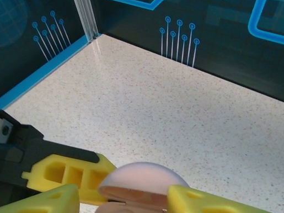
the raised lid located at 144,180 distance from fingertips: 1.1 centimeters.
